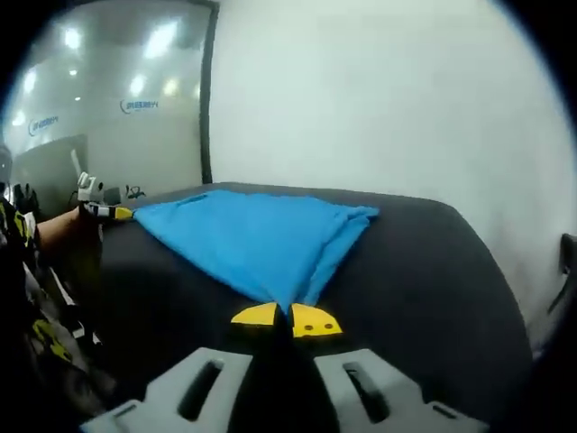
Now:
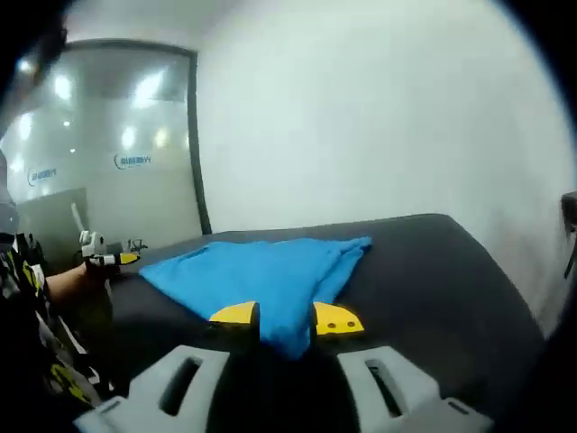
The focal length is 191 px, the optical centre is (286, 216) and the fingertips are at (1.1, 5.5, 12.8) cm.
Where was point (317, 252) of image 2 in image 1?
[324, 213]
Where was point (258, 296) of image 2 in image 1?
[260, 251]
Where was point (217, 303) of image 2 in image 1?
[215, 254]
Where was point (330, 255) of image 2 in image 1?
[337, 219]
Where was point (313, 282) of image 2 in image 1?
[319, 244]
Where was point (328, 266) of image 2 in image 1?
[334, 230]
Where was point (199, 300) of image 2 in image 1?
[195, 248]
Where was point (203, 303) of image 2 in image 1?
[198, 252]
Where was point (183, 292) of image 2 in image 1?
[178, 239]
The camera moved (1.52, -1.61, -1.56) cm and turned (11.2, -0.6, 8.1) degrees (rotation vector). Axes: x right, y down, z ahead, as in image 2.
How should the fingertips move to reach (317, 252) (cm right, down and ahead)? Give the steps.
Match in image 1: (324, 213)
Lens distortion: small
With the camera's turn undone = (324, 213) rotated by (-11.2, 0.6, -8.1) degrees = (328, 245)
Parallax in x = 328 - 317 = 11 px
Pixels from centre = 328 - 286 = 42 px
Depth = (focal length * move right - pixels from centre * move ahead) / parallax = (191 * 1.52 - 42 * (-1.56)) / 11 = (290.32 - (-65.52)) / 11 = 355.84 / 11 = 32.3 cm
Right of the camera ≈ 5.4 cm
Down from the camera ≈ 6.2 cm
From the fingertips = (right, down, depth) - fingertips = (5.4, 6.2, 32.3) - (1.1, 5.5, 12.8) = (4.3, 0.7, 19.5) cm
Is that point where the fingertips would close? no
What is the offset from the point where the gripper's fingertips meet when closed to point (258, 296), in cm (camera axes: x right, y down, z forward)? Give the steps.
Match in image 1: (260, 251)
Lens distortion: too large to triangulate
Depth by eye ≈ 20.6 cm
Right of the camera ≈ -3.3 cm
Down from the camera ≈ 9.3 cm
From the fingertips = (right, down, depth) - fingertips = (-3.3, 9.3, 20.6) - (1.1, 5.5, 12.8) = (-4.4, 3.8, 7.8) cm
Is that point where the fingertips would close? no
